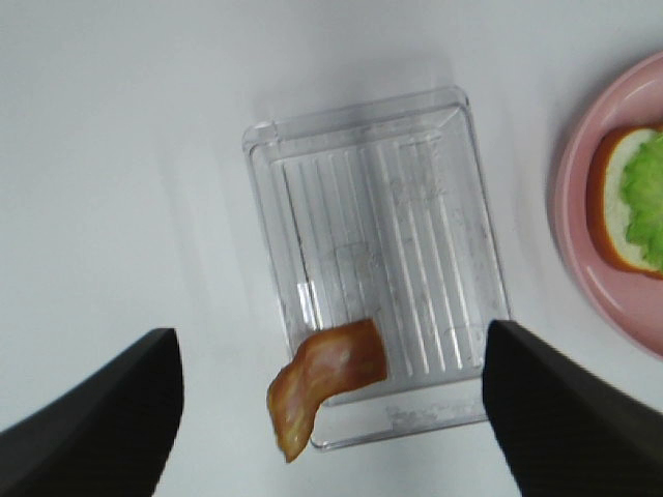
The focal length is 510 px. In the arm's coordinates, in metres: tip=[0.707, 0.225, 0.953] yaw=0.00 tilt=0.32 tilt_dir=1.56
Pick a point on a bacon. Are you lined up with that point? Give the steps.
Bacon: pixel (339, 359)
Spot straight below the gripper: (320, 259)
Gap right in the image ≈ 0.014 m
Gap up in the image ≈ -0.066 m
Image right, in the arm's axes = (cos(yaw), sin(yaw)) = (cos(0.00), sin(0.00)) = (1.000, 0.000)
Image up, in the arm's axes = (-sin(yaw), cos(yaw)) = (0.000, 1.000)
Move = gap right × image right + gap up × image up = 0.014 × (1.000, 0.000) + (-0.066) × (0.000, 1.000) = (0.014, -0.066) m
Target = tip + move = (0.707, 0.225) + (0.014, -0.066) = (0.721, 0.159) m
Length of the move = √(0.014² + (-0.066)²) = 0.067 m
Lined up (within 0.02 m)? 0.067 ≥ 0.02, so no
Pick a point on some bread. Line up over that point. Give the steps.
Bread: pixel (608, 212)
Spot straight below the gripper: (320, 259)
Gap right in the image ≈ 0.178 m
Gap up in the image ≈ 0.035 m
Image right, in the arm's axes = (cos(yaw), sin(yaw)) = (cos(0.00), sin(0.00)) = (1.000, 0.000)
Image up, in the arm's axes = (-sin(yaw), cos(yaw)) = (0.000, 1.000)
Move = gap right × image right + gap up × image up = 0.178 × (1.000, 0.000) + 0.035 × (0.000, 1.000) = (0.178, 0.035) m
Target = tip + move = (0.707, 0.225) + (0.178, 0.035) = (0.885, 0.260) m
Length of the move = √(0.178² + 0.035²) = 0.181 m
Lined up to begin with (within 0.02 m)? 0.181 ≥ 0.02, so no
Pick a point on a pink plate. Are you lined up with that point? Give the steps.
Pink plate: pixel (629, 299)
Spot straight below the gripper: (320, 259)
Gap right in the image ≈ 0.203 m
Gap up in the image ≈ -0.022 m
Image right, in the arm's axes = (cos(yaw), sin(yaw)) = (cos(0.00), sin(0.00)) = (1.000, 0.000)
Image up, in the arm's axes = (-sin(yaw), cos(yaw)) = (0.000, 1.000)
Move = gap right × image right + gap up × image up = 0.203 × (1.000, 0.000) + (-0.022) × (0.000, 1.000) = (0.203, -0.022) m
Target = tip + move = (0.707, 0.225) + (0.203, -0.022) = (0.910, 0.203) m
Length of the move = √(0.203² + (-0.022)²) = 0.204 m
Lined up (within 0.02 m)? 0.204 ≥ 0.02, so no
